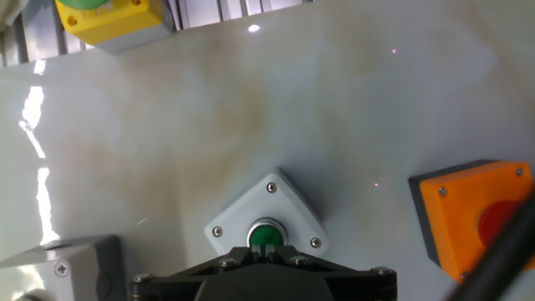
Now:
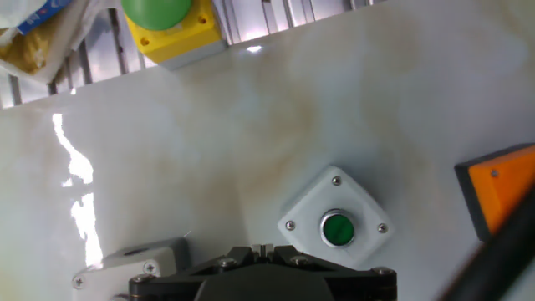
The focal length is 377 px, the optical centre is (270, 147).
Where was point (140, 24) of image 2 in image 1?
[65, 1]
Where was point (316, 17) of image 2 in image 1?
[273, 7]
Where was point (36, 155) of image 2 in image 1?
out of view
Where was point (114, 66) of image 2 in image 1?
[52, 45]
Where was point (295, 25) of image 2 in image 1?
[249, 14]
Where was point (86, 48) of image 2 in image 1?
[23, 24]
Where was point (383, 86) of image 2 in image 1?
[339, 87]
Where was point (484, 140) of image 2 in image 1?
[442, 152]
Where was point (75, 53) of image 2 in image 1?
[10, 28]
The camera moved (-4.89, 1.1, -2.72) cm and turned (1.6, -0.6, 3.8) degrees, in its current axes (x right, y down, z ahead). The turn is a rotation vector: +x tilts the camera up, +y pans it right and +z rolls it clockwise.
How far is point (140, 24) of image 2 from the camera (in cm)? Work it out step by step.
Match in image 1: (65, 1)
Lens distortion: small
Without the rotation = (65, 1) rotated by (-1.6, 0.6, -3.8) degrees = (63, 27)
Shift in x = 63 − 140 = -77 px
Pixels from centre = 63 − 270 = -207 px
Depth = (focal length × move right − pixels from centre × move ahead) / shift = (377 × (-4.89) − (-207) × (-2.72)) / (-77) = (-1843.53 − 563.04) / (-77) = -2406.57 / (-77) = 31.3 cm
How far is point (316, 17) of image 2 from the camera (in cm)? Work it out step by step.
Match in image 1: (273, 7)
Lens distortion: small
Without the rotation = (273, 7) rotated by (-1.6, 0.6, -3.8) degrees = (268, 19)
Shift in x = 268 − 316 = -48 px
Pixels from centre = 268 − 270 = -2 px
Depth = (focal length × move right − pixels from centre × move ahead) / shift = (377 × (-4.89) − (-2) × (-2.72)) / (-48) = (-1843.53 − 5.44) / (-48) = -1848.97 / (-48) = 38.5 cm
